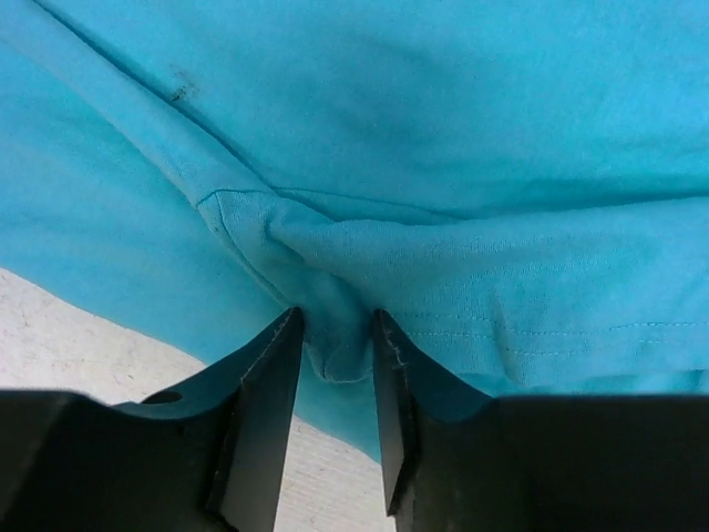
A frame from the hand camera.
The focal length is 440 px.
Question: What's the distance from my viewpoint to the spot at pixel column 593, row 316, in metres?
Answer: roughly 0.138 m

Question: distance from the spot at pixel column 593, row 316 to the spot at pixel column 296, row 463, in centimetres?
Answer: roughly 13.4 cm

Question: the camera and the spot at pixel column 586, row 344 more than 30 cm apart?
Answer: no

